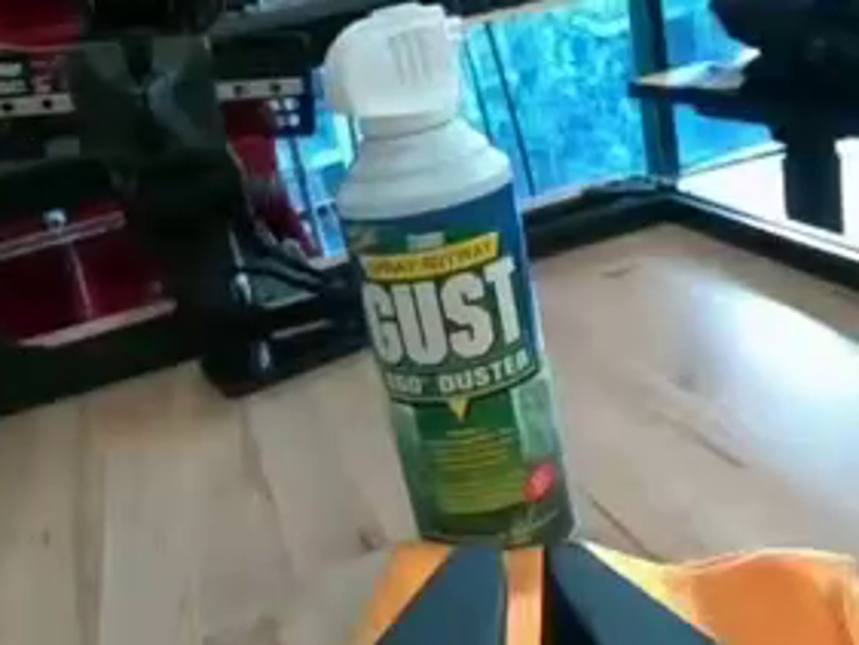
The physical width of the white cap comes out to five centimetres.
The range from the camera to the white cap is thirty-four centimetres.
